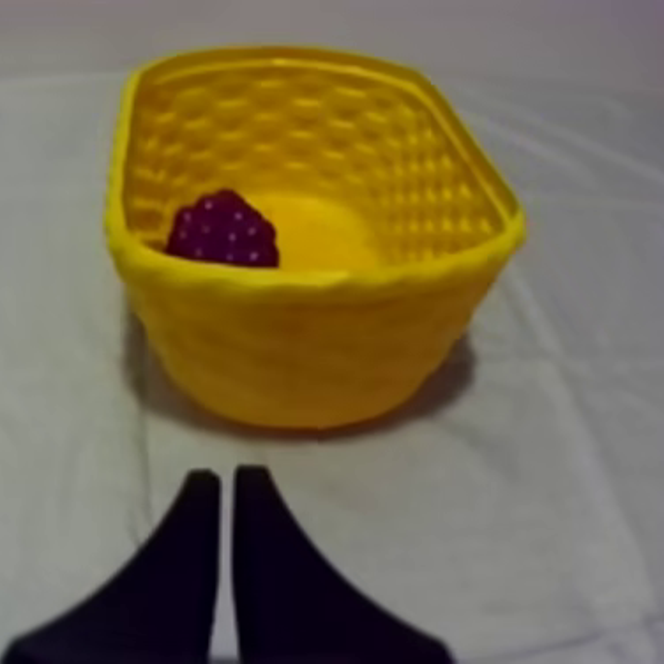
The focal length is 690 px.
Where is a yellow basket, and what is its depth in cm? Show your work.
Location: (320, 336)
Edge pixels: (104, 222), (511, 256)
Span in pixels = √((511 − 104)² + (256 − 222)²) = 408 px
True span ≈ 15.7 cm
Depth = focal length × true span / span in pixels = 690 × 15.7 / 408 = 26.6 cm
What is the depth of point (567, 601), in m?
0.260
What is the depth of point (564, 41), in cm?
58.1
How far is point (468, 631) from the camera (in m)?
0.253
